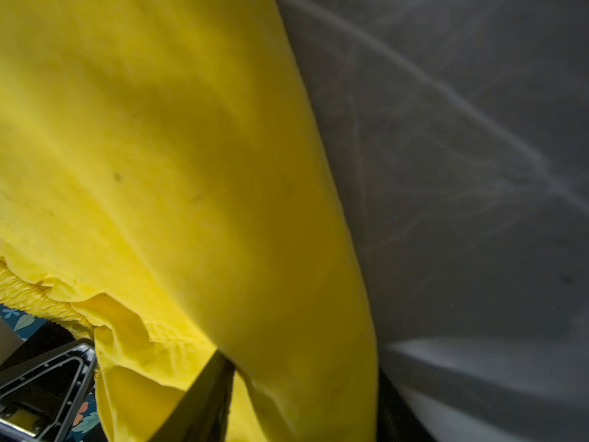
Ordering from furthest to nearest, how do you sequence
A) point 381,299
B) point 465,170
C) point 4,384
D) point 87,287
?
point 4,384
point 87,287
point 381,299
point 465,170

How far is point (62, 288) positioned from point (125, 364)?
0.065 meters

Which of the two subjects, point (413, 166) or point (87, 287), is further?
point (87, 287)

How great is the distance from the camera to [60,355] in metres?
0.179

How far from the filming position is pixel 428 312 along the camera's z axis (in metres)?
0.077

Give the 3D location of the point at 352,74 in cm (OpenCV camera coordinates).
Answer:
(1.4, -3.3, 6.0)

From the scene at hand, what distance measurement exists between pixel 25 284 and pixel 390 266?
247 mm

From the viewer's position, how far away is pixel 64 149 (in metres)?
0.068

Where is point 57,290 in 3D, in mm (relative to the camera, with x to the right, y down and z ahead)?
(-158, 43, 162)

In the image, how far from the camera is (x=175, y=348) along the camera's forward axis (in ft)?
0.433

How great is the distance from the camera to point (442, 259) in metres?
0.067

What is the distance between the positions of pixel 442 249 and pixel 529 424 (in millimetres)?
56

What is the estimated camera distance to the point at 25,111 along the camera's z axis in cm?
6.9

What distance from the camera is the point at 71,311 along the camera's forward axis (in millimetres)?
181

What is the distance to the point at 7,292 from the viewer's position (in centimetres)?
17.9

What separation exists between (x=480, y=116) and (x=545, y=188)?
19 mm

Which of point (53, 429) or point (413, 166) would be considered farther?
point (53, 429)

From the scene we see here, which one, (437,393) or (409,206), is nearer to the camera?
(409,206)

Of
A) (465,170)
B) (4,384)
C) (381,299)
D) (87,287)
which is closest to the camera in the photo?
(465,170)

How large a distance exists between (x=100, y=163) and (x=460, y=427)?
136 millimetres

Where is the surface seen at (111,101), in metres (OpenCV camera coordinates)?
(-0.043, -0.027, 0.057)

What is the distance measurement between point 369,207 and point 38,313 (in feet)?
0.868

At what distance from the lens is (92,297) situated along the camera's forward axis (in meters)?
0.148
